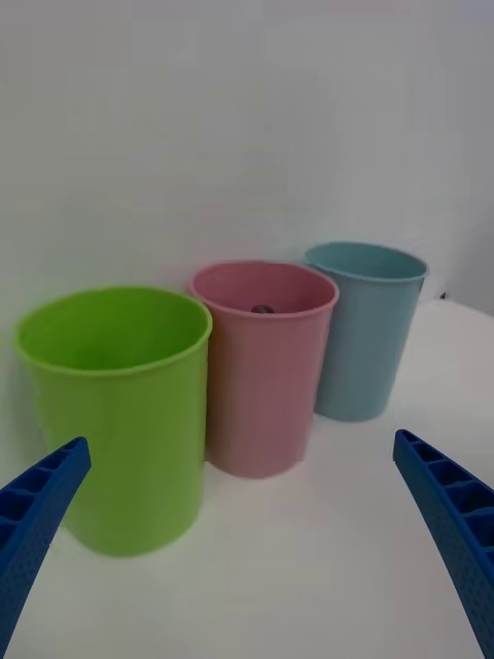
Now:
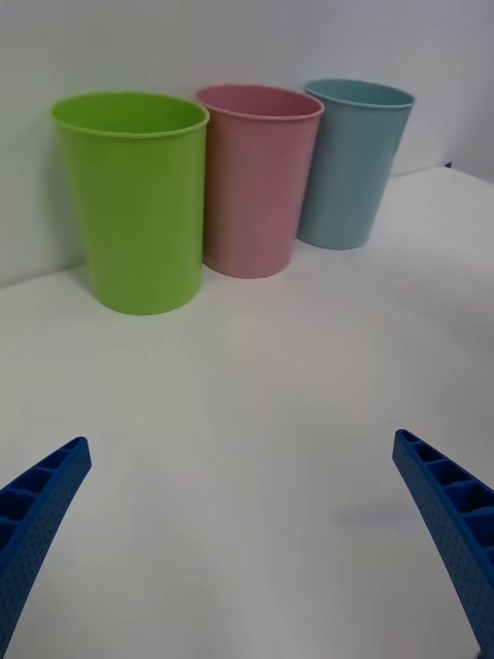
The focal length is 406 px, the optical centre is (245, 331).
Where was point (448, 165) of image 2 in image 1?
[444, 296]
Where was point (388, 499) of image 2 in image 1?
out of view
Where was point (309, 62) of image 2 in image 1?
[307, 231]
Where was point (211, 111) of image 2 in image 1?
[213, 311]
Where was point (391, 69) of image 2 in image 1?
[386, 225]
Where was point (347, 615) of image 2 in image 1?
out of view
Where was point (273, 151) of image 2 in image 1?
[286, 348]
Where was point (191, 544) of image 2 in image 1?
out of view
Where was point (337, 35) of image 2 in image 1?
[332, 204]
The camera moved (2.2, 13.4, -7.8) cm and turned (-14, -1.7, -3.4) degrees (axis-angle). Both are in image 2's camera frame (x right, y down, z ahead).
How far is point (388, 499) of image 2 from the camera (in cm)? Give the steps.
In image 1: out of view, so can't triangulate
Depth ≈ 36.0 cm
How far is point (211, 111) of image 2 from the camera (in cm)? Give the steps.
In image 1: (213, 311)
Lens distortion: small
Without the rotation = (213, 311) rotated by (14, 1.7, 3.4) degrees = (228, 207)
Parallax in y = 207 - 111 = 96 px
Pixels from centre = 207 - 331 = -124 px
Depth = (focal length * move down - pixels from centre * move ahead) / parallax = (406 * 13.4 - (-124) * (-7.8)) / 96 = (5440.4 - 967.2) / 96 = 4473.2 / 96 = 46.6 cm
